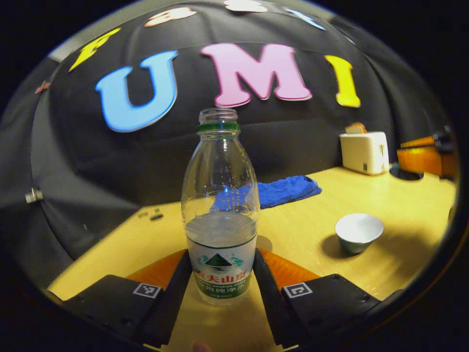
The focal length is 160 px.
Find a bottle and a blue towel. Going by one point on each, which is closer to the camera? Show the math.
Bottle: at (219, 193), depth ≈ 9.9 cm
Blue towel: at (293, 188), depth ≈ 42.5 cm
Depths: 9.9 < 42.5
Answer: bottle
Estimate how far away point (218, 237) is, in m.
0.10
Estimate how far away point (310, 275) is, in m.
0.08
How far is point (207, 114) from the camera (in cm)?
10.3
